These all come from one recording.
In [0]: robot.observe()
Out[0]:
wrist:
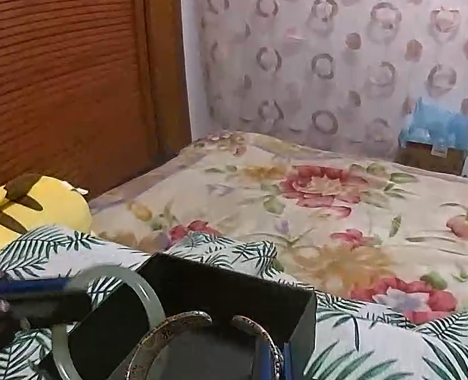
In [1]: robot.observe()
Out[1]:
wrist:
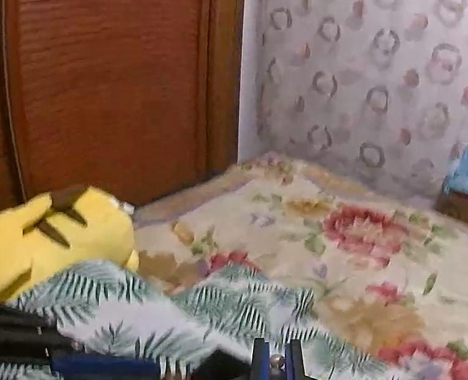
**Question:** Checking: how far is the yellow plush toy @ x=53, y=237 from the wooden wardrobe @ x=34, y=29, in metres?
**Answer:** 0.520

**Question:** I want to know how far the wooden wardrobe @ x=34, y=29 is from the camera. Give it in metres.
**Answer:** 0.782

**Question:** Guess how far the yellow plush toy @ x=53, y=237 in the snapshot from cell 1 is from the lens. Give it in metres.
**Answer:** 0.700

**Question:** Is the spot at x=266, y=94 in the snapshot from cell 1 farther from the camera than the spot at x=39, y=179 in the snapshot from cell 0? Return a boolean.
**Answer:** True

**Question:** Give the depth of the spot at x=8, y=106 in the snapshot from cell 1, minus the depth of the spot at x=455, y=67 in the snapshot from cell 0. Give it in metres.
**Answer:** -0.814

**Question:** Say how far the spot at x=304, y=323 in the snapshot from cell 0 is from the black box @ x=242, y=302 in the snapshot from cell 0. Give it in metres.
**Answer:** 0.054

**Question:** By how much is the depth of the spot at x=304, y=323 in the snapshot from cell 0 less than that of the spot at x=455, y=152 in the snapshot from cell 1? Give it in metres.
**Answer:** 1.516

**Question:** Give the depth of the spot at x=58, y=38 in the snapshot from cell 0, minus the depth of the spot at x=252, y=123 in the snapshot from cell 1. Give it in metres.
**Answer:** -1.448

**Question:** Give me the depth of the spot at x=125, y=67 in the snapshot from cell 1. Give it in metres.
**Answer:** 1.057

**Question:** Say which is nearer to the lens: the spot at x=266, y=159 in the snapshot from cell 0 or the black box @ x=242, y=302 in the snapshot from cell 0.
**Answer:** black box @ x=242, y=302 in the snapshot from cell 0

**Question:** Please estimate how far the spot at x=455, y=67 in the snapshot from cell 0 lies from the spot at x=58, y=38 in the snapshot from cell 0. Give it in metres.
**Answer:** 1.736

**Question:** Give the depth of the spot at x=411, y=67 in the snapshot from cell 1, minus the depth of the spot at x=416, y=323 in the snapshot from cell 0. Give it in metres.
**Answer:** 1.168

